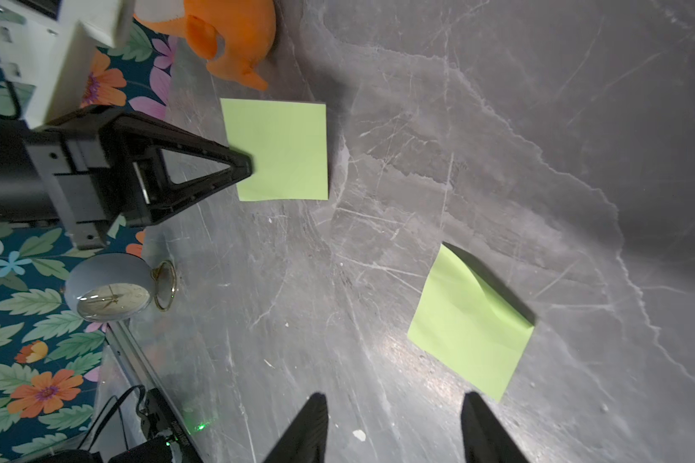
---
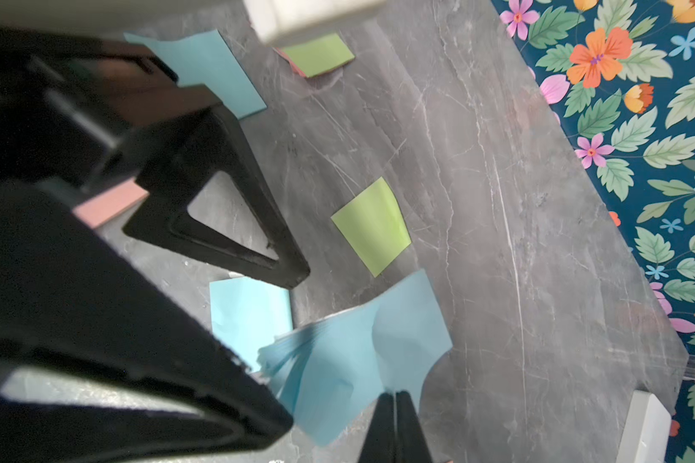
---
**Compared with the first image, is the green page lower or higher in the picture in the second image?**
Lower

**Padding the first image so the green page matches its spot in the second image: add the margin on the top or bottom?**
Top

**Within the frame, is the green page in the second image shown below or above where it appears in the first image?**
Below

